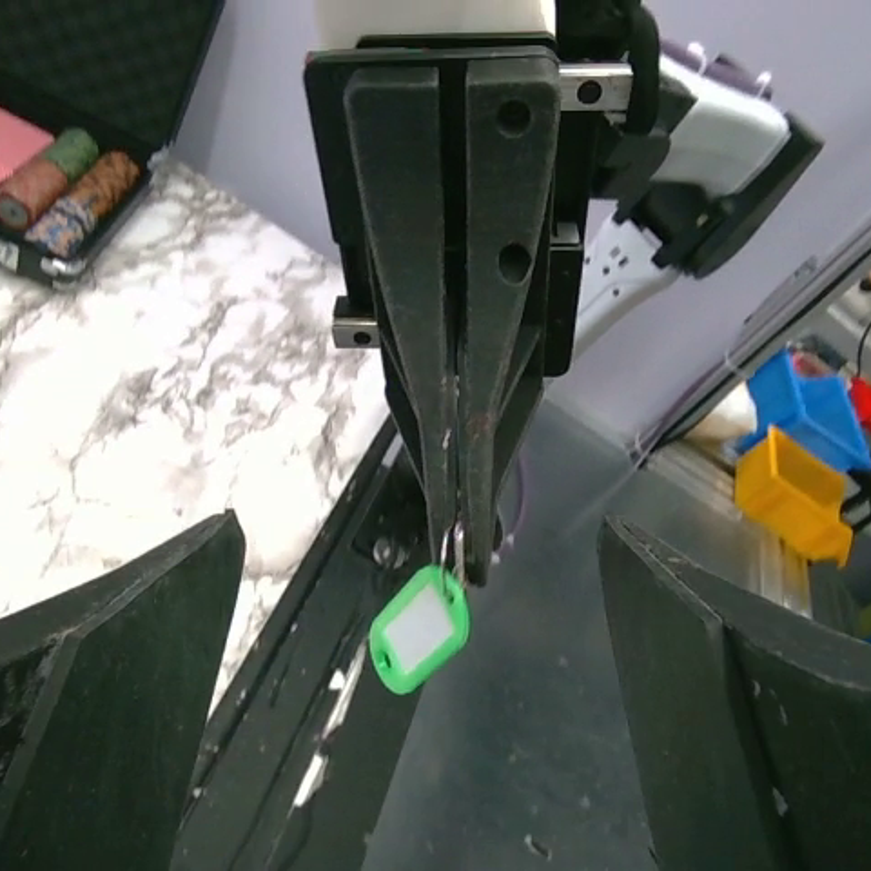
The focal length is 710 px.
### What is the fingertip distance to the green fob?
My estimate: 1.7 in.

